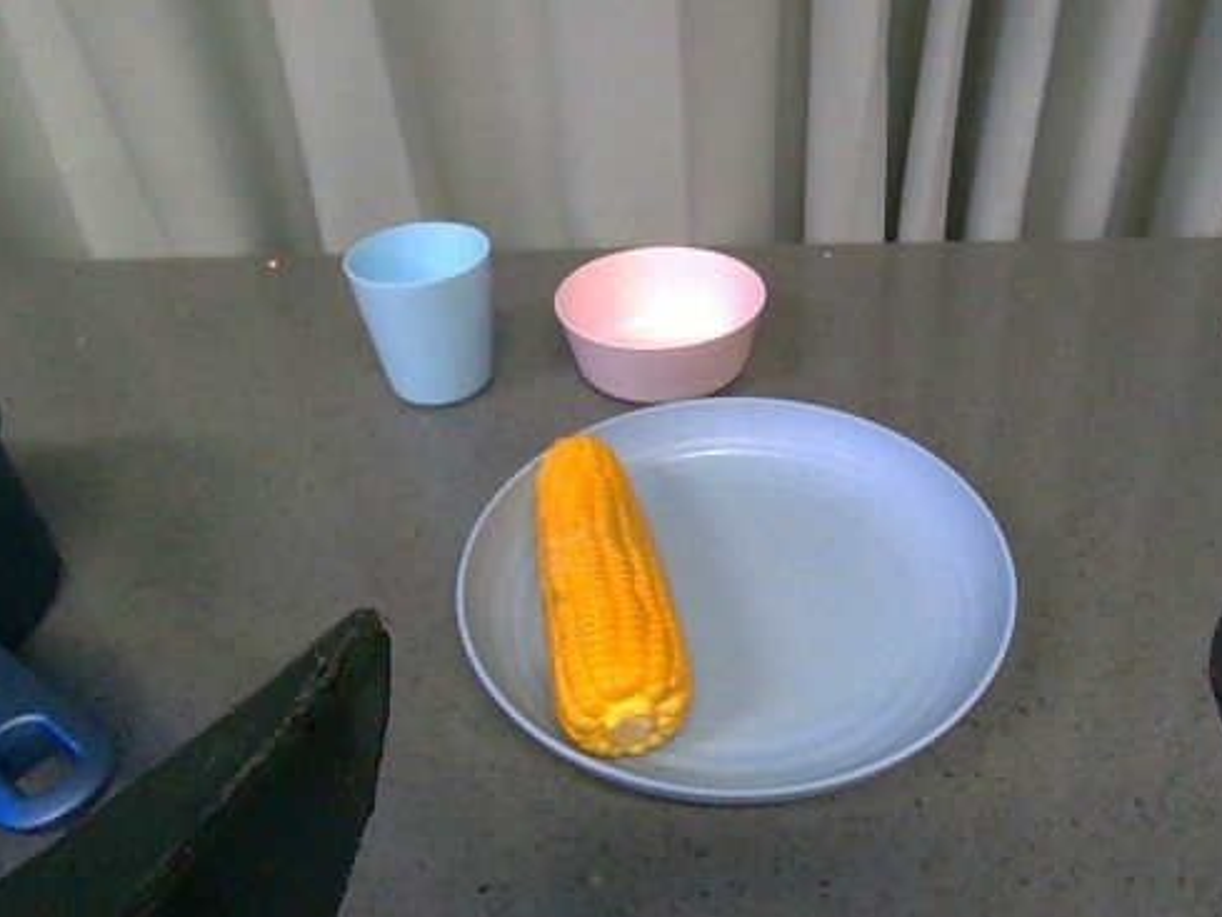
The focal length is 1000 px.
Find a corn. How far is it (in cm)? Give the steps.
Pixel: (618, 648)
Endpoints: (545, 602), (669, 588)
Size in the image = sqrt((669 - 545)^2 + (602 - 588)^2) = 125 px
Real size ≈ 4.6 cm
Distance from the camera = focal length * real size / size in the image = 1000 * 4.6 / 125 = 36.8 cm
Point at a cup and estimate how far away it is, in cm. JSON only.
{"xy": [411, 298], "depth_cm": 49.6}
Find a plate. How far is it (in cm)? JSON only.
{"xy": [840, 565], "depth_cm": 42.8}
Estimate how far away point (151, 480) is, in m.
0.490
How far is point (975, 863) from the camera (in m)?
0.319
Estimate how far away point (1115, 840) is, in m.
0.324
